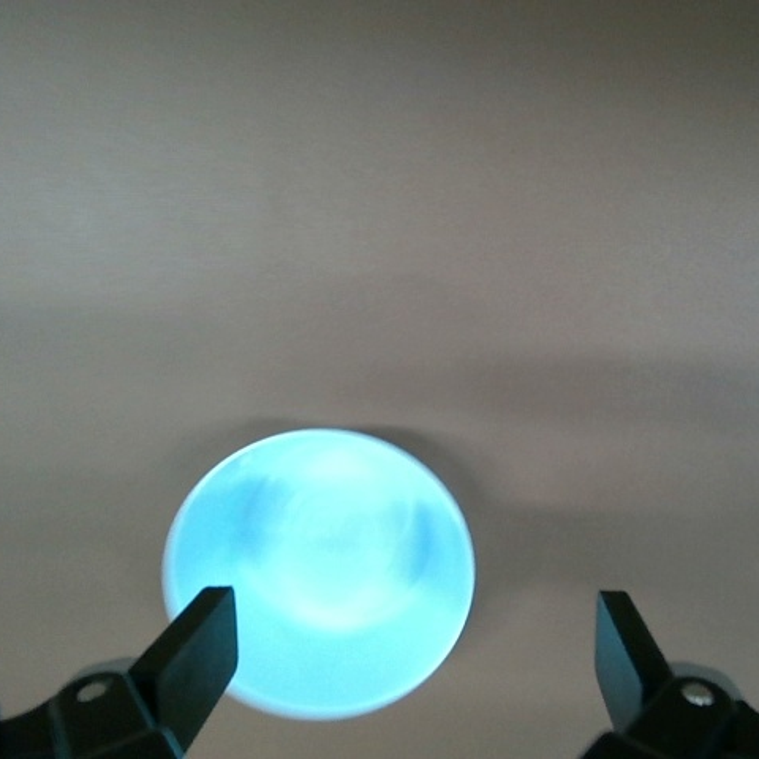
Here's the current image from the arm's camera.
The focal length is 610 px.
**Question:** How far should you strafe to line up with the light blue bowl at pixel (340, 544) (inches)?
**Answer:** Just about 1.7 inches left.

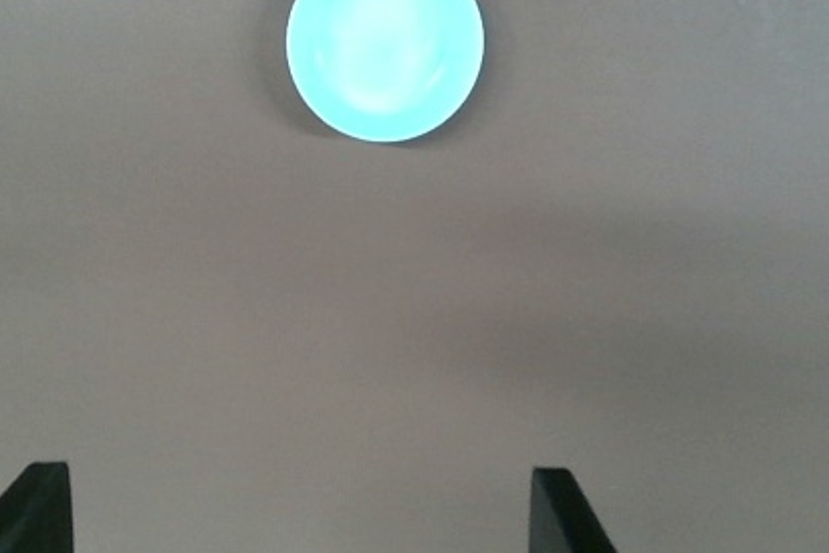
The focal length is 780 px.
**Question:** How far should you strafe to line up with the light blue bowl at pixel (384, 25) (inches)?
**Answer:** Just about 1.2 inches right.

